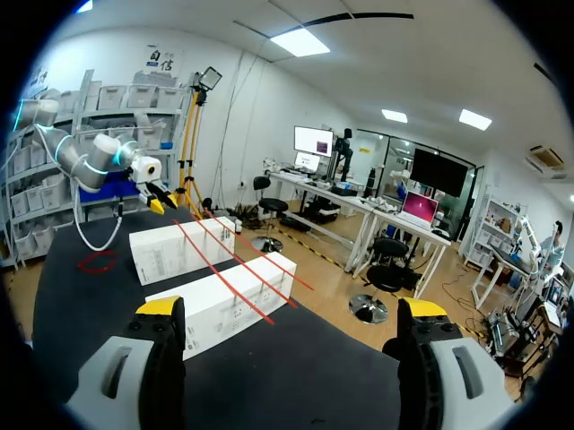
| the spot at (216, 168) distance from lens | 2.6 m |
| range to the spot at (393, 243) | 1.4 m |
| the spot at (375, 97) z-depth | 3.0 m |
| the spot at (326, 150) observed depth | 2.3 m |
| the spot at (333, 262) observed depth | 2.1 m |
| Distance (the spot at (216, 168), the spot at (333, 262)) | 2.1 m |
